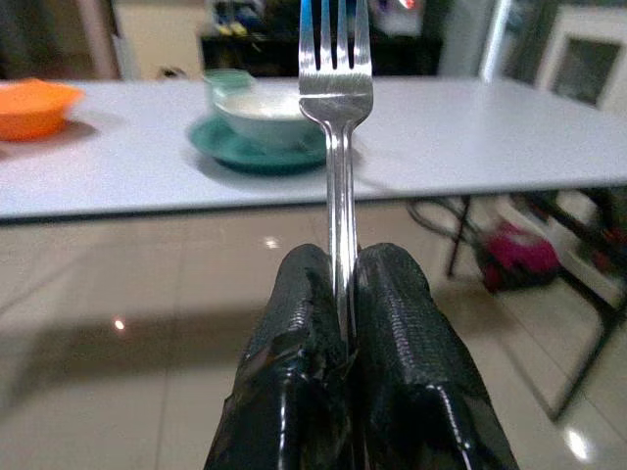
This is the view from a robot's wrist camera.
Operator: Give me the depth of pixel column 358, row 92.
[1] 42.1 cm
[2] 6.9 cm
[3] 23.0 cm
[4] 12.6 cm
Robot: 4
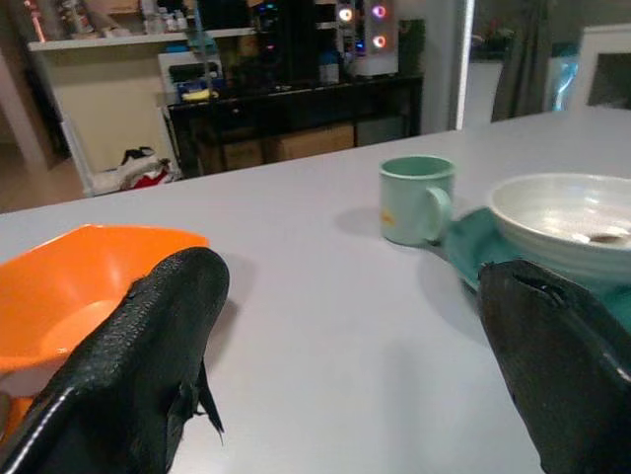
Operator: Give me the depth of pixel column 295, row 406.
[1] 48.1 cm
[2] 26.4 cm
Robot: 2
